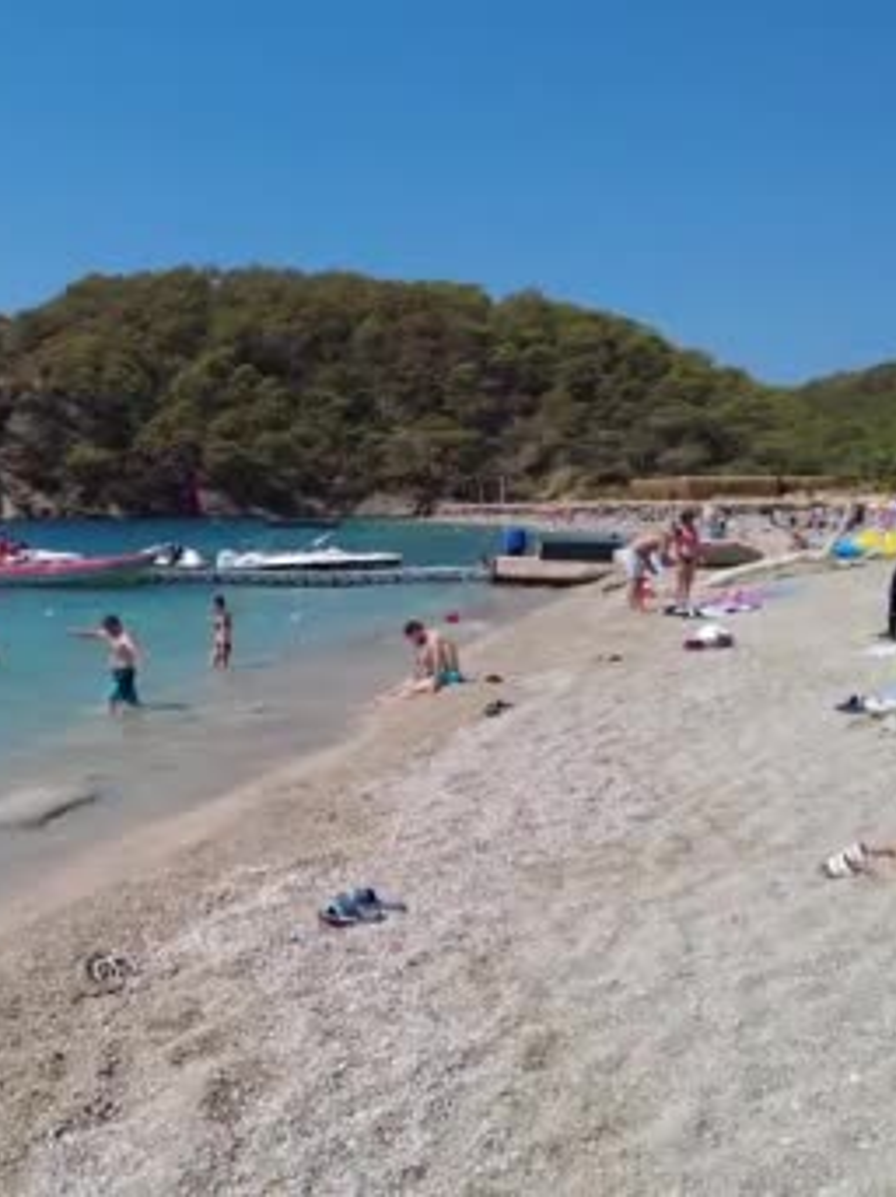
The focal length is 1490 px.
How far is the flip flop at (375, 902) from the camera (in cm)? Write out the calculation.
Opposite edges: (338, 913), (406, 902)
Physical size ≈ 32.8 cm
Size in pixels = √((406 − 338)² + (913 − 902)²) = 69 px
Distance = focal length × physical size ÷ size in pixels = 1490 × 32.8 ÷ 69 = 708.3 cm
